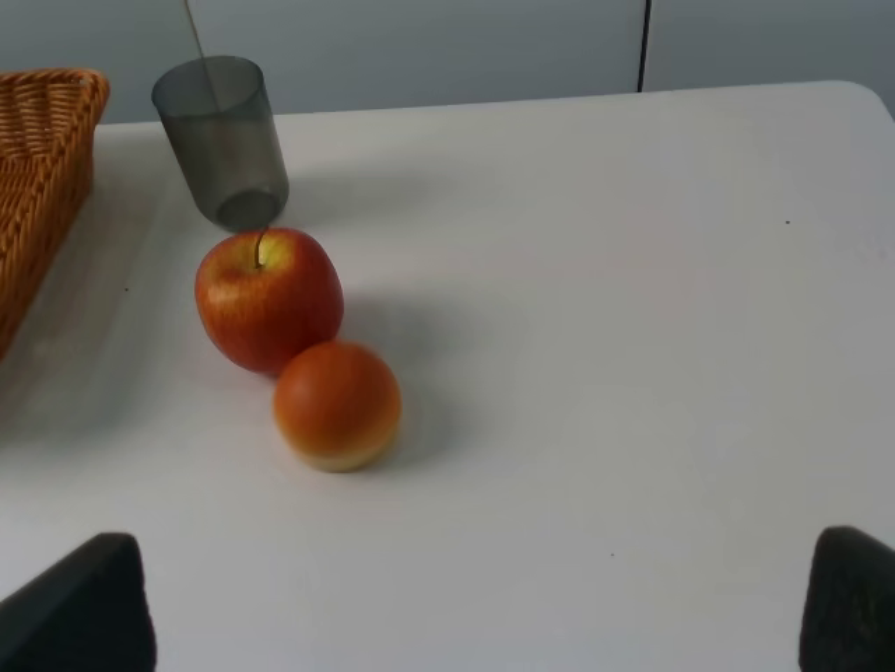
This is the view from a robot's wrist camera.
The red apple at 269,297 is how far from the dark translucent cup at 221,140? Measure in mm. Number only.
Answer:
140
Which is closer to the camera if you compare the dark translucent cup at 221,140 and the round orange-peach fruit at 337,406?
Answer:
round orange-peach fruit
How far is the red apple at 269,297 from where the picture was taken? Measure in mm. Number only.
Answer:
434
Tell me how wide the round orange-peach fruit at 337,406 is. Measure in mm. Number only.
Answer:
63
